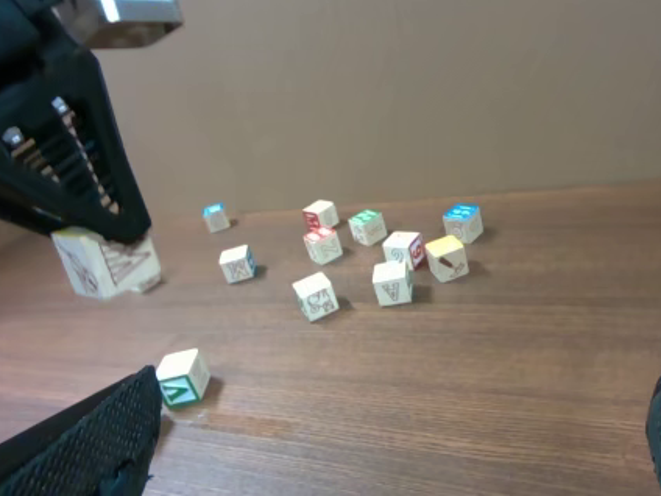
Which lateral direction increases the gripper's distance from the airplane cube near (390, 272)?
right

What displacement of the airplane cube near (390, 272), in camera-frame left/right, up/down and forward/back, would make it coincide with the baseball cube near (314, 290)? A rough figure will do.
left by 0.07 metres, down by 0.02 metres, forward by 0.00 metres

